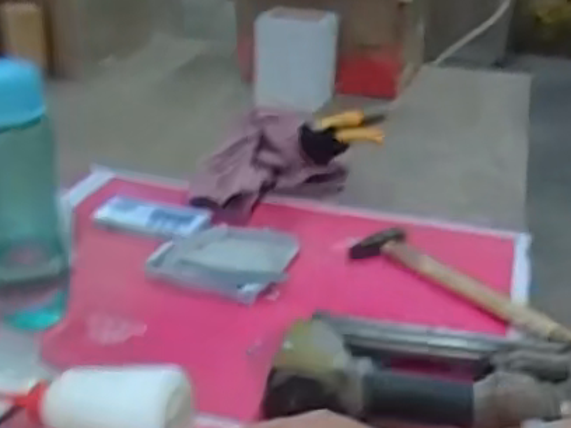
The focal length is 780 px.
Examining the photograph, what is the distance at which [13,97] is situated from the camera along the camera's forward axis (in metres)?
0.627

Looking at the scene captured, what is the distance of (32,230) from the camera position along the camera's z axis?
71.1 cm

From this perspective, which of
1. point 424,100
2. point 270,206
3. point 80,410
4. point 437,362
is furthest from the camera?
point 424,100

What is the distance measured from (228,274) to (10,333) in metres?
0.225

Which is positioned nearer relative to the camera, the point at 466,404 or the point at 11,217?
the point at 466,404

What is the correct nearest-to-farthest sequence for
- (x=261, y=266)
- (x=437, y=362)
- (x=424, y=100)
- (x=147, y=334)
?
(x=437, y=362) → (x=147, y=334) → (x=261, y=266) → (x=424, y=100)

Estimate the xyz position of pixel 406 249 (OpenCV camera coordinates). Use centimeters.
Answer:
(12.6, 3.7, 81.9)

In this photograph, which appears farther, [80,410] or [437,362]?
[437,362]

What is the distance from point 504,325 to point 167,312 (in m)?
0.313

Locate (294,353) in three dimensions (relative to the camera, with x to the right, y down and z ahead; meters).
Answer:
(0.007, 0.100, 0.564)

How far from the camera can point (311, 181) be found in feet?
3.284

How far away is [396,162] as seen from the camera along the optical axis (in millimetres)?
1056

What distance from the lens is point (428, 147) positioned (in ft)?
3.754

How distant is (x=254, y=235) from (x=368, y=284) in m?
0.134

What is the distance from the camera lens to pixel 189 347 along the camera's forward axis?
0.684 m

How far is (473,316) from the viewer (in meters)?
0.740

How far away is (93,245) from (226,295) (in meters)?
0.169

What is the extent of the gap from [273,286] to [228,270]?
2.44 inches

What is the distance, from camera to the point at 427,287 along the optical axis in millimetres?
784

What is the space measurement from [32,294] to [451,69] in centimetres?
97.6

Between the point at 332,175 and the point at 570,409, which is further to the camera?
the point at 332,175

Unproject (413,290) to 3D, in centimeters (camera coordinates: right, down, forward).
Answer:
(12.8, 7.6, 78.7)

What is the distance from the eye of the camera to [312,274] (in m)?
0.819
